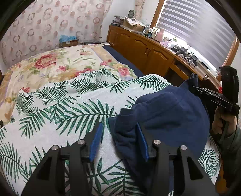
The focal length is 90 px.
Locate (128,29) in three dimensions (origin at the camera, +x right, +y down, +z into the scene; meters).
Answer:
(0.154, -1.190, 1.220)

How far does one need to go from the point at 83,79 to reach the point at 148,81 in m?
0.434

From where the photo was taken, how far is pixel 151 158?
0.063 meters

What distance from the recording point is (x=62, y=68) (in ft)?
2.023

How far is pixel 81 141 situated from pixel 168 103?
130 mm

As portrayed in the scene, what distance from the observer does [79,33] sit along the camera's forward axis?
50.14 inches

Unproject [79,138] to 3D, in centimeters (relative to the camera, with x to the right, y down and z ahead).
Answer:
(-6.2, 5.7, 12.3)

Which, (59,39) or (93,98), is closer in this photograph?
(93,98)

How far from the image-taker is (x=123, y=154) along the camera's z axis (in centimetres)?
11.3

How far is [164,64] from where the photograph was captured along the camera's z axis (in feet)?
3.390

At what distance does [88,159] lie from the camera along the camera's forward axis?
0.206ft

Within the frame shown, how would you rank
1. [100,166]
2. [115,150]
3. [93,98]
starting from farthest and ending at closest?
[93,98], [115,150], [100,166]

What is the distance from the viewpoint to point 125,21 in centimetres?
117.7

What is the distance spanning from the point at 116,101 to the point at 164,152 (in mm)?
137

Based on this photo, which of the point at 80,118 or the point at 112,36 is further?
the point at 112,36

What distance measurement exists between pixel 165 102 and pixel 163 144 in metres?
0.079

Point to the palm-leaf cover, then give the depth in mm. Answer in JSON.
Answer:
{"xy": [72, 108], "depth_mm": 150}

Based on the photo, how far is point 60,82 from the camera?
1.603 ft
